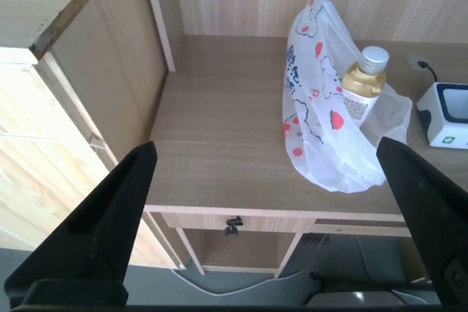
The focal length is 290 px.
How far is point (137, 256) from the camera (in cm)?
92.7
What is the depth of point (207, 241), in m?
1.056
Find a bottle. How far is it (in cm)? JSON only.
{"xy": [363, 81], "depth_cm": 43.7}
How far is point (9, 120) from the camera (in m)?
0.389
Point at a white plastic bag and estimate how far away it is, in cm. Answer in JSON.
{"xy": [330, 147], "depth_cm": 46.0}
